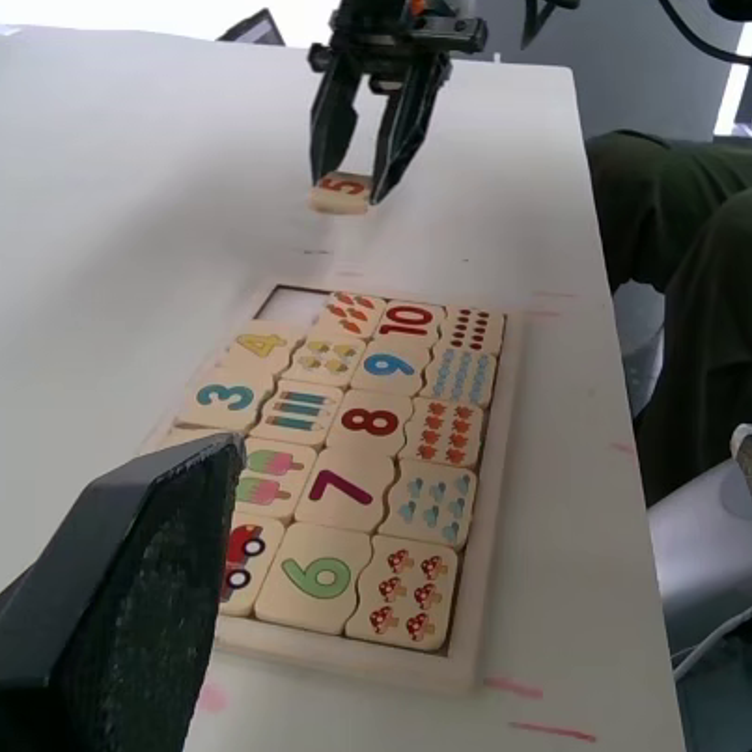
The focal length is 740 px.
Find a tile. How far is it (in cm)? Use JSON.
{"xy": [308, 592], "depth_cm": 21.6}
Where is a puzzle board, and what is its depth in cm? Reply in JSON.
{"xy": [372, 407], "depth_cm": 28.7}
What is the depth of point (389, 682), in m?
0.197
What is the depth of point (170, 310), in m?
0.341
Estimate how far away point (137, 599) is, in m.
0.068
